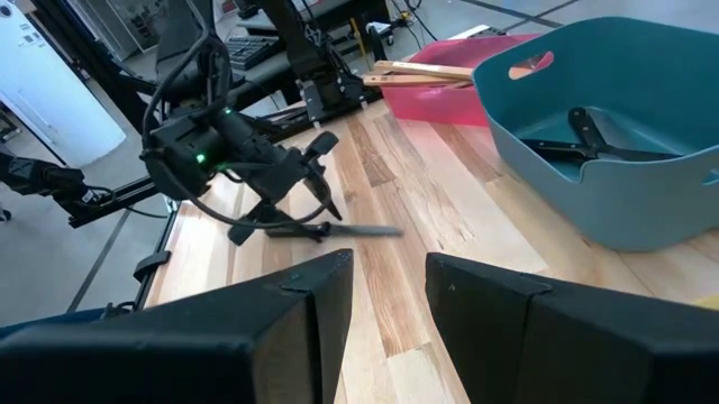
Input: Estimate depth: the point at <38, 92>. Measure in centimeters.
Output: 332.2
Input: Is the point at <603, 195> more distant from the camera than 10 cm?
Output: yes
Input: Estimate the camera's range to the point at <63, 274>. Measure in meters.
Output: 2.470
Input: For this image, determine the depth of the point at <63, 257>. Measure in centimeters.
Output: 265.7
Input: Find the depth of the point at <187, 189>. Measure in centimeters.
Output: 38.2
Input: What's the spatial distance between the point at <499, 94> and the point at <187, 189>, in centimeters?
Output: 39.7
